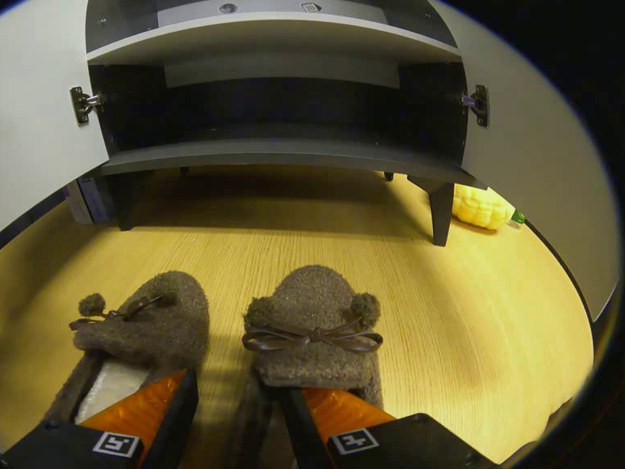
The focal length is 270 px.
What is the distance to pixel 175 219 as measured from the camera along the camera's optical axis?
1.089 ft

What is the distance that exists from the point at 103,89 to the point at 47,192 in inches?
7.91

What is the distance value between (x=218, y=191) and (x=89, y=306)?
0.34 metres

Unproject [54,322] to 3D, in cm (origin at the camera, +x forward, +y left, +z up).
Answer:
(14.7, 25.0, -9.6)

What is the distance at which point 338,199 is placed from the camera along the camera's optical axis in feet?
1.39

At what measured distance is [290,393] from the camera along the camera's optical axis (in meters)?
0.10

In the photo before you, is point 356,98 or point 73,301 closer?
point 73,301

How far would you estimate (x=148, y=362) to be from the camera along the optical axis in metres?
0.10

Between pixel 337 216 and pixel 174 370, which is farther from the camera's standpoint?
pixel 337 216

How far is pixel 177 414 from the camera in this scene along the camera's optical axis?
0.07 m

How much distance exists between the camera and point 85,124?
185mm

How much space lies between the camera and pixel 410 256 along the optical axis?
306 mm

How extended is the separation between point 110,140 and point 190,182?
211 millimetres

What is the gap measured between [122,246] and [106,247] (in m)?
0.03

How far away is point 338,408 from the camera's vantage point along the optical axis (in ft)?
0.29

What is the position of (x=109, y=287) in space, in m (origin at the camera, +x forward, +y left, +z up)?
(0.205, 0.209, -0.061)

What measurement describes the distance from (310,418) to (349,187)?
0.44 meters

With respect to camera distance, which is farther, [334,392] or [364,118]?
[364,118]

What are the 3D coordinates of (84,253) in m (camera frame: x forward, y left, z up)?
(0.245, 0.297, -0.021)

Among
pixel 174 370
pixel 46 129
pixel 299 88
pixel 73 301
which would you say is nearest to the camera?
pixel 174 370

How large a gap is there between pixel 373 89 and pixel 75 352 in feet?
2.16

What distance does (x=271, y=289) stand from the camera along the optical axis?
237 mm

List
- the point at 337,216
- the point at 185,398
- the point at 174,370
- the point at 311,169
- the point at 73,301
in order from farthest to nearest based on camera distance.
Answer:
1. the point at 311,169
2. the point at 337,216
3. the point at 73,301
4. the point at 174,370
5. the point at 185,398
